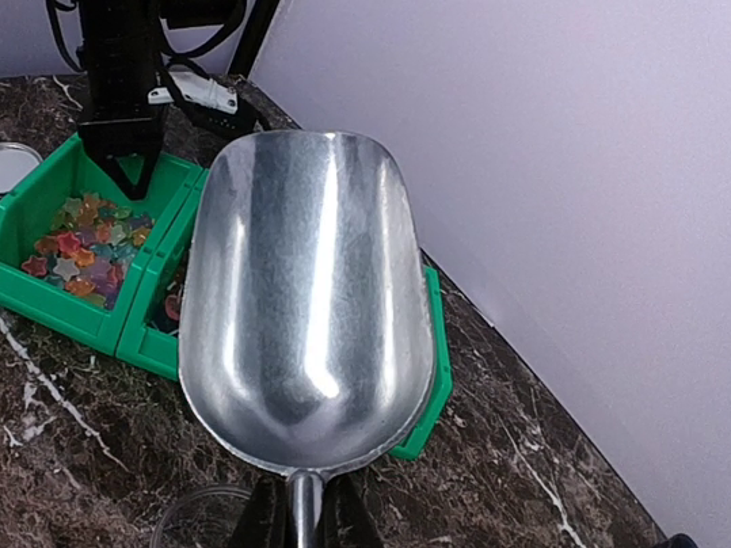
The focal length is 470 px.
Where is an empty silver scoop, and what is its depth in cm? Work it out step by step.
Pixel: (301, 285)
Endpoints: (178, 356), (434, 356)
Size in the image = 434 - 178 = 256 px
True size ~ 5.6 cm
Distance from the camera = focal length * true size / size in the image = 470 * 5.6 / 256 = 10.3 cm
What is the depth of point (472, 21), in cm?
52.1
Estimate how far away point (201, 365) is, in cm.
9.7
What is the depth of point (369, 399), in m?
0.095
